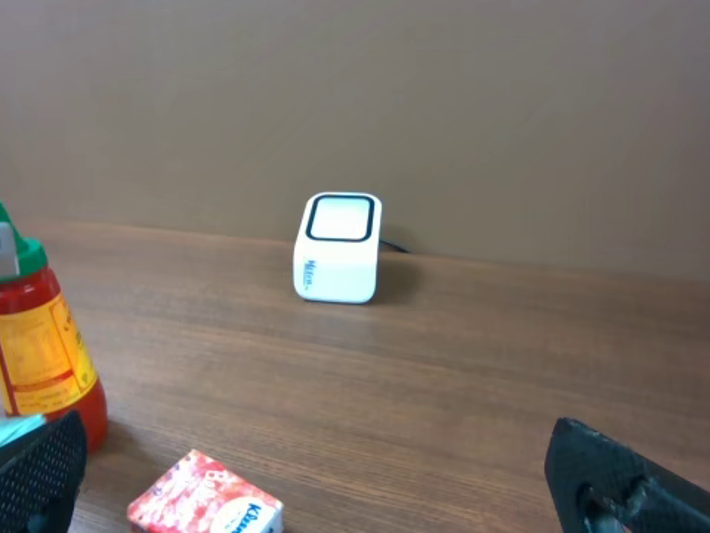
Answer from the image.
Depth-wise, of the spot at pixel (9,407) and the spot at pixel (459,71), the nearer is the spot at pixel (9,407).
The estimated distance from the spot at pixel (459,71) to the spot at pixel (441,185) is 13.2cm.
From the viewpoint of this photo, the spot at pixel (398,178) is 61.2cm away.
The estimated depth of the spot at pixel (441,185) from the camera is 60.4cm.
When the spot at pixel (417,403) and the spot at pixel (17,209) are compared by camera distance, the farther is the spot at pixel (17,209).
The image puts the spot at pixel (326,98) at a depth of 58.8cm.
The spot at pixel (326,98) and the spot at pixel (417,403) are 38.4cm apart.
